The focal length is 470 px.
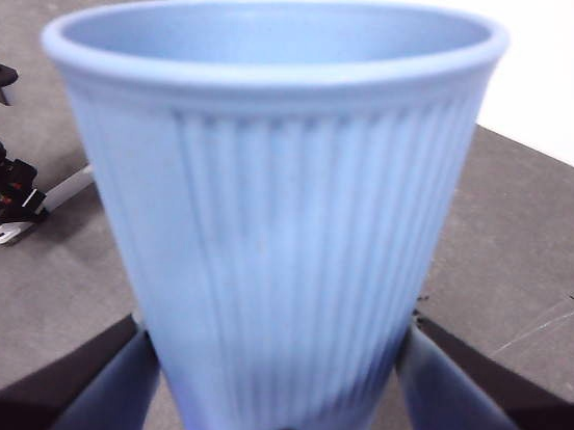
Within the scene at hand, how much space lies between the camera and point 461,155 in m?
0.074

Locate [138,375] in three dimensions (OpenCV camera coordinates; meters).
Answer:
(-0.032, 0.035, 0.102)

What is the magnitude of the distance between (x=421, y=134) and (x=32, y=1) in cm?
93.3

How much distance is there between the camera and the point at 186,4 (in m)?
0.099

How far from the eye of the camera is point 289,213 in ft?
0.208

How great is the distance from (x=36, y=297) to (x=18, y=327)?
0.107ft

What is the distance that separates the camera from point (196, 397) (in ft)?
0.316

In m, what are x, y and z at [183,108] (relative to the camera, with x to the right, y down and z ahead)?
(-0.012, -0.012, 0.055)

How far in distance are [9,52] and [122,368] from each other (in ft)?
2.462

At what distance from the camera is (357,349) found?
0.285 ft

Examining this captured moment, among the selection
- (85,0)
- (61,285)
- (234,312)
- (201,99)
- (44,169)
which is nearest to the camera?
(201,99)

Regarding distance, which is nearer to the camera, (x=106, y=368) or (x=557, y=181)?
(x=106, y=368)

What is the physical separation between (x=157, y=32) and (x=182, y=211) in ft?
0.166

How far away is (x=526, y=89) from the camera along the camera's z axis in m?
0.705

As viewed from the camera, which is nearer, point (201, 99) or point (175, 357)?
point (201, 99)

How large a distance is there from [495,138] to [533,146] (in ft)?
0.202

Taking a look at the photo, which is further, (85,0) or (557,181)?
(85,0)

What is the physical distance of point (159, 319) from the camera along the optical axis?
0.087 m

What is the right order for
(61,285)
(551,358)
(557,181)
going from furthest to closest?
(557,181) > (551,358) > (61,285)

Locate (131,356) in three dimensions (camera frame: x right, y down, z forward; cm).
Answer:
(-3.3, 3.0, 9.8)

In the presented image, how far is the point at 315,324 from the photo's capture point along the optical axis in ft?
0.255

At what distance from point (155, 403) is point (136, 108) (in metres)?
0.390

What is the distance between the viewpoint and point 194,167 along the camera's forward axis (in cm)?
6.0
